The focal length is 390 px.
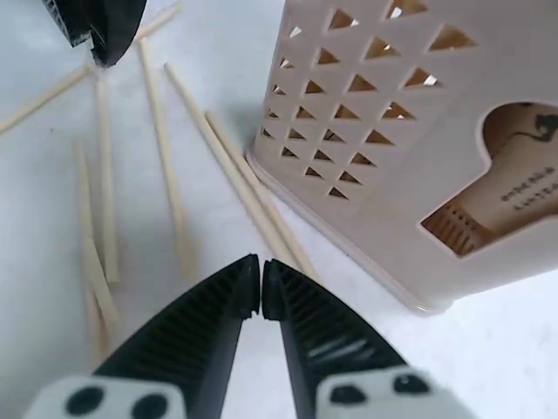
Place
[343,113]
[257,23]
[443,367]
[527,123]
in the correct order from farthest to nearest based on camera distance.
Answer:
1. [257,23]
2. [443,367]
3. [343,113]
4. [527,123]

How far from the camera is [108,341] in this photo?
7.23 inches

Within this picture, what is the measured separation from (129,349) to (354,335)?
0.169ft

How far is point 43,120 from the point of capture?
22.7 centimetres

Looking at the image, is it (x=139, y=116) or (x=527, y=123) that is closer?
(x=527, y=123)

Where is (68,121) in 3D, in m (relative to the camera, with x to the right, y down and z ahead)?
(-0.119, -0.047, 0.229)

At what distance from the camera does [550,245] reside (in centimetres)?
13.8

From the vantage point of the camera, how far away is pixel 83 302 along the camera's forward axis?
18.9 centimetres

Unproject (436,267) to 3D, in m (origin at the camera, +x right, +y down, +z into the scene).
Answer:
(0.076, 0.030, 0.186)

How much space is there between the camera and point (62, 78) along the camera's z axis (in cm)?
24.2

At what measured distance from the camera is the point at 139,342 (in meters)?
0.092

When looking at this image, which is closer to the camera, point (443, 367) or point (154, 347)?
point (154, 347)

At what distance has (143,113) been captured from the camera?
0.797ft

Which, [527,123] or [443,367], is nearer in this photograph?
[527,123]

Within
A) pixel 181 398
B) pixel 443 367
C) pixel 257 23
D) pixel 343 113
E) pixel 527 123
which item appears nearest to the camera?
pixel 181 398

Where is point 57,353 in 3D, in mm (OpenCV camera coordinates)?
(-96, 67, 177)

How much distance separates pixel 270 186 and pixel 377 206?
72 mm

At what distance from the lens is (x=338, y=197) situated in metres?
0.201

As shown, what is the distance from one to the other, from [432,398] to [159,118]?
0.705 feet

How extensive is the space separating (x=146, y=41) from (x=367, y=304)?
0.726 feet

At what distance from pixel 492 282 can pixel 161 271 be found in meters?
0.154

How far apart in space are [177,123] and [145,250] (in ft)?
0.275

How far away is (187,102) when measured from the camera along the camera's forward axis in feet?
0.829
